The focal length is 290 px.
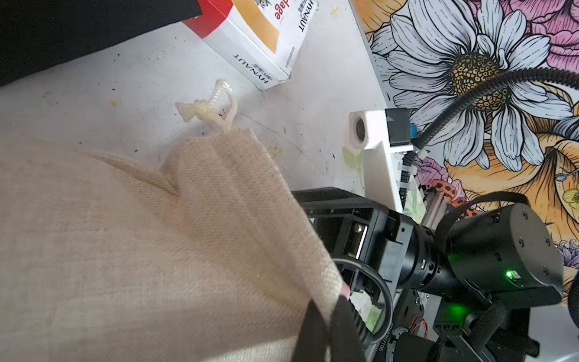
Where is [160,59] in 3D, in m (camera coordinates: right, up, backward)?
(-0.108, 0.098, -0.259)

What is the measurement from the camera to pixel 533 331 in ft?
0.801

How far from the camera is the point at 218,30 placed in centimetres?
26.2

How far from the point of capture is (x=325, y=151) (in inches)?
14.96

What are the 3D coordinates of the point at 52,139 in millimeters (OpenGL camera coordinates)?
(-154, 27, -216)

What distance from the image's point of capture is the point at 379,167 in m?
0.240

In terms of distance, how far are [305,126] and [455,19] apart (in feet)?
1.015

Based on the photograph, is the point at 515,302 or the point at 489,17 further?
the point at 489,17

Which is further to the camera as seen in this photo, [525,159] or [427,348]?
[525,159]

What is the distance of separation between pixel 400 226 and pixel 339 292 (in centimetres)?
13.2

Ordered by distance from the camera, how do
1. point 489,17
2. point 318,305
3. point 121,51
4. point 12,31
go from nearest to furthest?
point 318,305 → point 12,31 → point 121,51 → point 489,17

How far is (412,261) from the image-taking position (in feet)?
0.797

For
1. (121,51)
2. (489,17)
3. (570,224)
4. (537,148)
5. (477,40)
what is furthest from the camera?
(570,224)

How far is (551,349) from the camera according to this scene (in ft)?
0.755

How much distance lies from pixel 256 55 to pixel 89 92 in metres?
0.130

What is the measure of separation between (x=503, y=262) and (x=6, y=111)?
0.341 m

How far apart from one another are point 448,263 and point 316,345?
0.220m

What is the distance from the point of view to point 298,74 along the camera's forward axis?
356 mm

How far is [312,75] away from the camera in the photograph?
1.217 ft

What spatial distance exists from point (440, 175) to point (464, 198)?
2.66 inches

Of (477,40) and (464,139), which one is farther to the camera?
(464,139)

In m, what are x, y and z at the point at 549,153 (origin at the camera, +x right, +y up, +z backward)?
(0.440, 0.042, -0.433)

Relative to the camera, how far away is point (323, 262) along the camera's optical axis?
9.6cm
